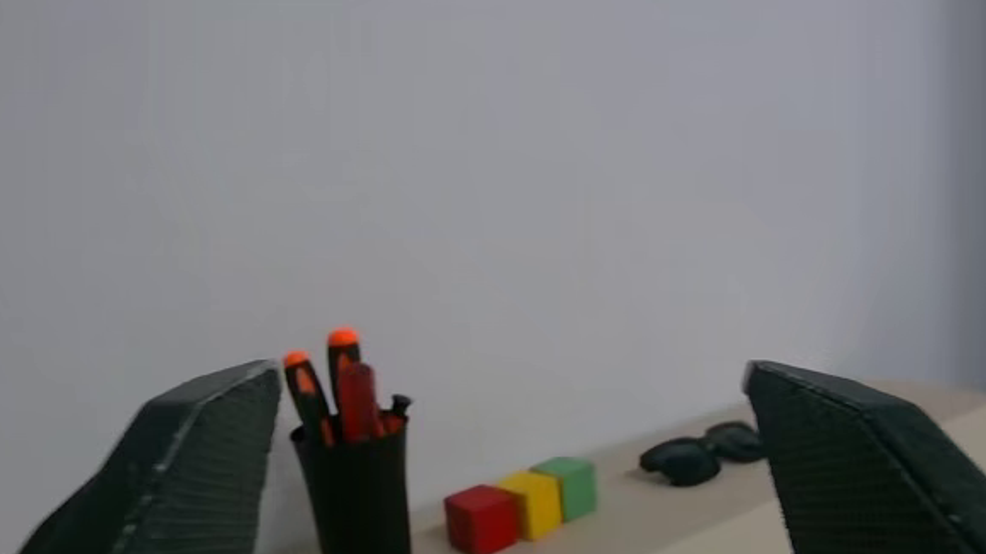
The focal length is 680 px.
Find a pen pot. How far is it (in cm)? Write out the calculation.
Position in the image: (366, 542)
Endpoints: (315, 517), (408, 514)
Size in the image = √((408 - 315)² + (517 - 514)²) = 93 px
Real size ≈ 6.6 cm
Distance from the camera = focal length · real size / size in the image = 680 · 6.6 / 93 = 48.3 cm
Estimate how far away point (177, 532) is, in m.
0.07
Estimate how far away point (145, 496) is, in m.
0.06
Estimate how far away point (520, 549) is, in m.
0.52
